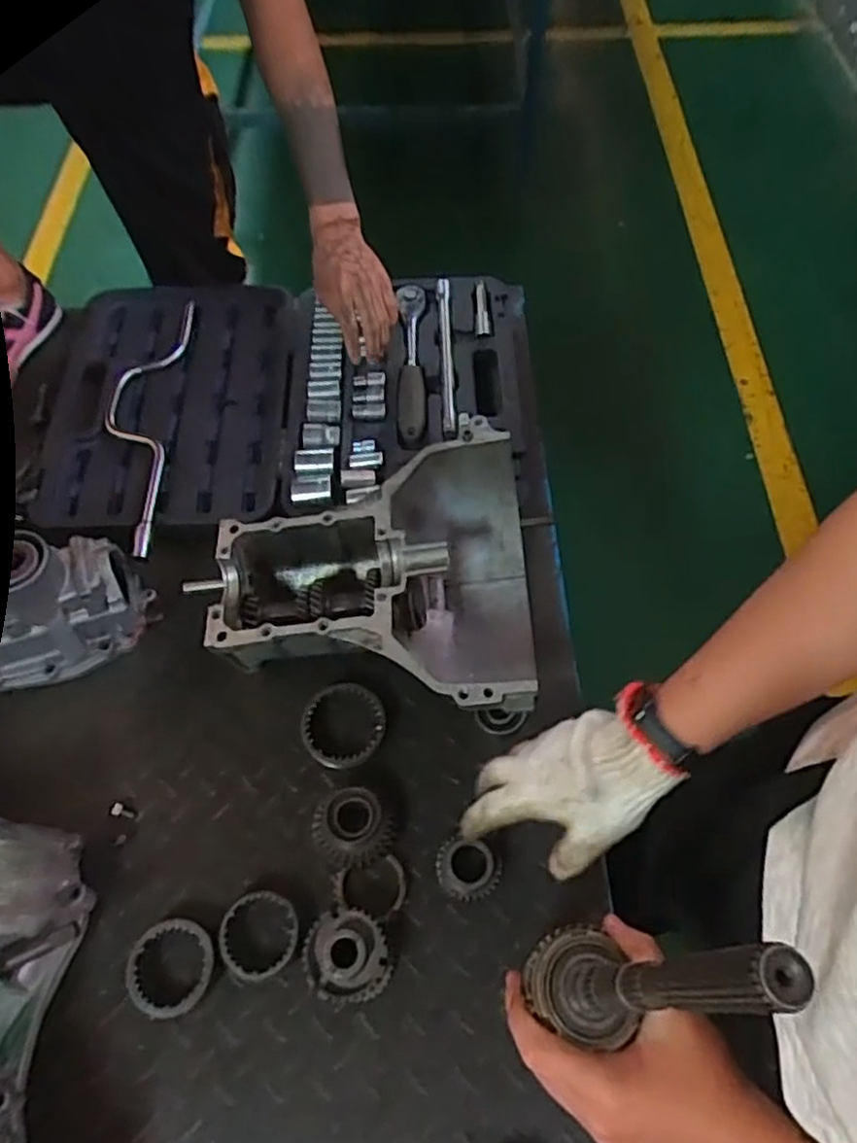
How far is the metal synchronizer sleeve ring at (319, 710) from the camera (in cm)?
70.3
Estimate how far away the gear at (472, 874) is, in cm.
63.1
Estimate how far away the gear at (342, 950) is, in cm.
60.3
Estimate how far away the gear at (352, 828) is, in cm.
64.2
